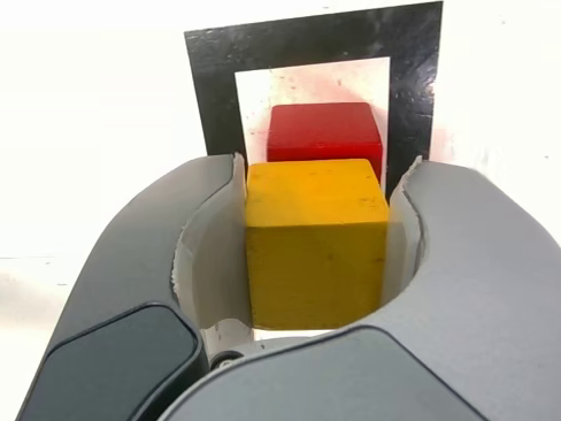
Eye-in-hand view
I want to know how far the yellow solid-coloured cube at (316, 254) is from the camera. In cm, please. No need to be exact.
It's 12 cm away.
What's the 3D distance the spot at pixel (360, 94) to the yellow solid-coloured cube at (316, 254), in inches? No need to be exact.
Just about 4 in.
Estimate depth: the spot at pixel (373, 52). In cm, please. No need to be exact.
18 cm, roughly.
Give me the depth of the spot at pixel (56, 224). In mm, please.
Maybe 229 mm.
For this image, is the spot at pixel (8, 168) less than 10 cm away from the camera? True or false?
False
